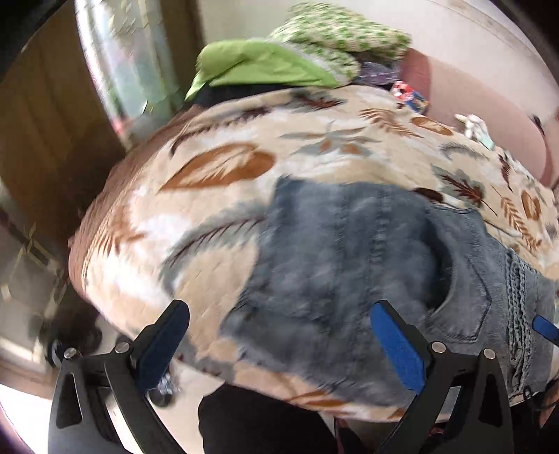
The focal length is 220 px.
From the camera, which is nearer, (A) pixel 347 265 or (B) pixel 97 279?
(A) pixel 347 265

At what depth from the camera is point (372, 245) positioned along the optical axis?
0.157 meters

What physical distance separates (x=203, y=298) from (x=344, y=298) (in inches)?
4.91

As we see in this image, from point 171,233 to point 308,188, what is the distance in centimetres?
15.7

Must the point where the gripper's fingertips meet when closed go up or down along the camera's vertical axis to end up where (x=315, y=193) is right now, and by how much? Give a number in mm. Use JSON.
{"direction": "up", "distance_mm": 75}

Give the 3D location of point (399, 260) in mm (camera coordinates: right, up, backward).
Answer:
(94, -15, -147)

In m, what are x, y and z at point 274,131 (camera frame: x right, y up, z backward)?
(-0.007, 0.191, -0.344)

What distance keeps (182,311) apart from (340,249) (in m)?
0.118

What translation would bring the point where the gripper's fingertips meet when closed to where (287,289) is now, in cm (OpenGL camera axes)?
(0.6, 0.0, -1.9)

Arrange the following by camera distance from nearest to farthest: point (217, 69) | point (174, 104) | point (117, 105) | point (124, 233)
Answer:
point (124, 233), point (217, 69), point (117, 105), point (174, 104)

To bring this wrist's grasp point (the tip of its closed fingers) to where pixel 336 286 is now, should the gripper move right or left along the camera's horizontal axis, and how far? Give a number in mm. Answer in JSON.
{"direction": "right", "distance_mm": 42}

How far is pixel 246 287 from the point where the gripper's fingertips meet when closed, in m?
0.032

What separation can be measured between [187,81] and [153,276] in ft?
3.145

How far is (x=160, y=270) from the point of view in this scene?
0.200 metres

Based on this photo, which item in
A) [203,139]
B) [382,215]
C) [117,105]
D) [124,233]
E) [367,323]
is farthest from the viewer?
[117,105]

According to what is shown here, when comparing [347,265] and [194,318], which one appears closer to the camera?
[347,265]

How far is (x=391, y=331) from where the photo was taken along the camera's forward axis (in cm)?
7.8

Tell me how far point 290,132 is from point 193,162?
172mm

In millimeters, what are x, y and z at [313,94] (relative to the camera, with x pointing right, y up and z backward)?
(85, 357, -434)

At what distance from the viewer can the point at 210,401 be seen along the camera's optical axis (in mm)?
210

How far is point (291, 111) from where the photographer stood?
396 millimetres

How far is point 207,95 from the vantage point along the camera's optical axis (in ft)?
1.342

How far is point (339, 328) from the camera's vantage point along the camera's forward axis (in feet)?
0.441

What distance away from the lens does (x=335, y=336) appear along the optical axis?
5.18 inches

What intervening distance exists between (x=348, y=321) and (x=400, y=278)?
0.168ft

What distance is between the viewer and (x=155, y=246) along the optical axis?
21.4 cm
